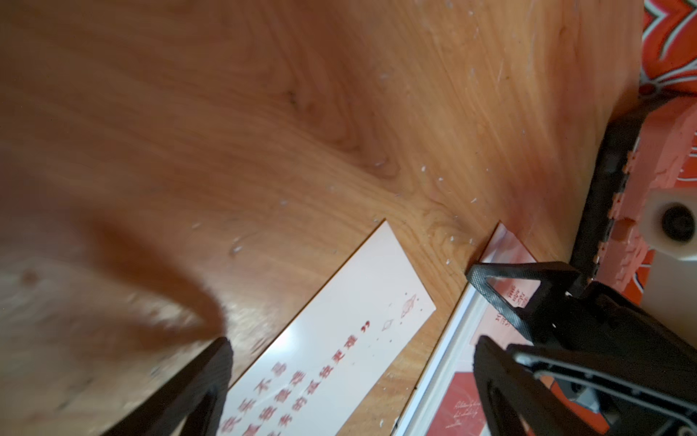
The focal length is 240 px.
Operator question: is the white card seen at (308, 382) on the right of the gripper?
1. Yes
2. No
2
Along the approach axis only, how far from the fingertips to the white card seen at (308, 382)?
1.7 centimeters
